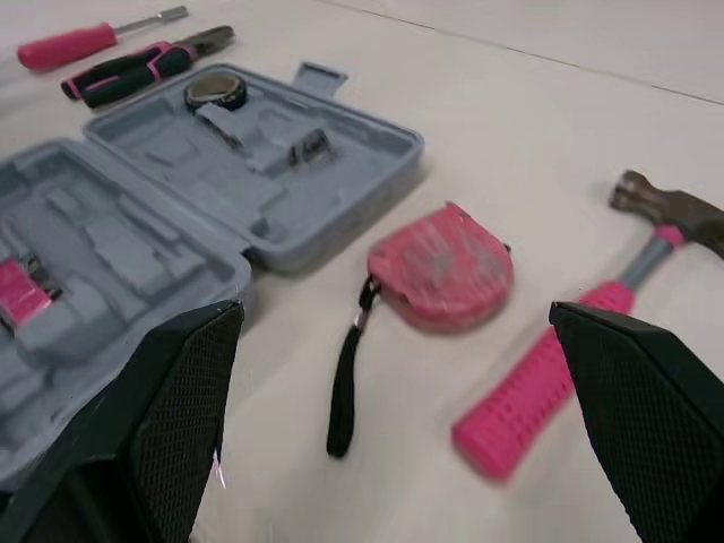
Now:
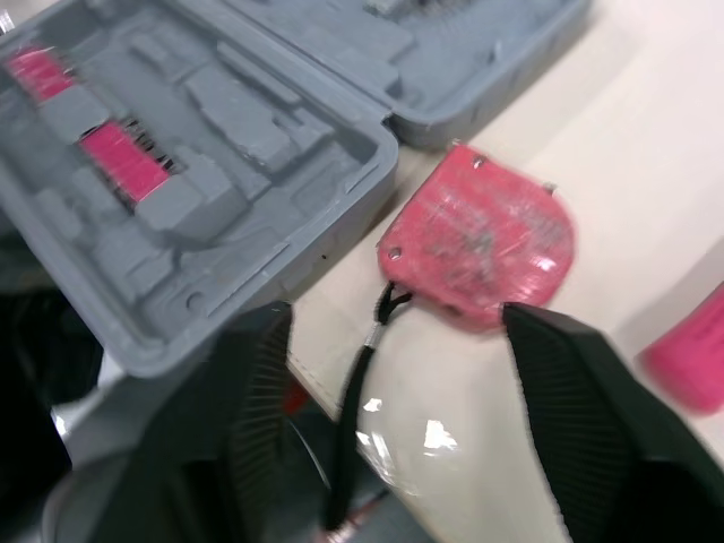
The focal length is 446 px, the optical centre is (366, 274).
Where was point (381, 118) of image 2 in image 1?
[240, 250]
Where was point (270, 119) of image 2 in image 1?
[151, 253]
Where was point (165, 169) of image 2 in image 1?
[53, 297]
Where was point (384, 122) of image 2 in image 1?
[242, 253]
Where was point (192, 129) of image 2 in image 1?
[87, 264]
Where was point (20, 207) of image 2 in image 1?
out of view
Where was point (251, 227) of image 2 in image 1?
[123, 345]
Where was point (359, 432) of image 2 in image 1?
[197, 529]
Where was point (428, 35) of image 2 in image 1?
[292, 187]
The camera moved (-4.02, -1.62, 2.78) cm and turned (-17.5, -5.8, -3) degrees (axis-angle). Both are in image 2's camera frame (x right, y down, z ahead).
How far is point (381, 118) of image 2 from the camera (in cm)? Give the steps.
Same point in image 1: (240, 250)
Lens distortion: small
Without the rotation = (240, 250) rotated by (17.5, 5.8, 3) degrees = (286, 103)
Disparity in x = 286 − 381 = -95 px
Pixels from centre = 286 − 366 = -80 px
Depth = (focal length × move right − pixels from centre × move ahead) ÷ disparity = (446 × (-4.02) − (-80) × 2.78) ÷ (-95) = (-1792.92 − (-222.4)) ÷ (-95) = -1570.52 ÷ (-95) = 16.5 cm
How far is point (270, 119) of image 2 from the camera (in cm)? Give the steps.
Same point in image 1: (151, 253)
Lens distortion: small
Without the rotation = (151, 253) rotated by (17.5, 5.8, 3) degrees = (197, 103)
Disparity in x = 197 − 270 = -73 px
Pixels from centre = 197 − 366 = -169 px
Depth = (focal length × move right − pixels from centre × move ahead) ÷ disparity = (446 × (-4.02) − (-169) × 2.78) ÷ (-73) = (-1792.92 − (-469.82)) ÷ (-73) = -1323.1 ÷ (-73) = 18.1 cm
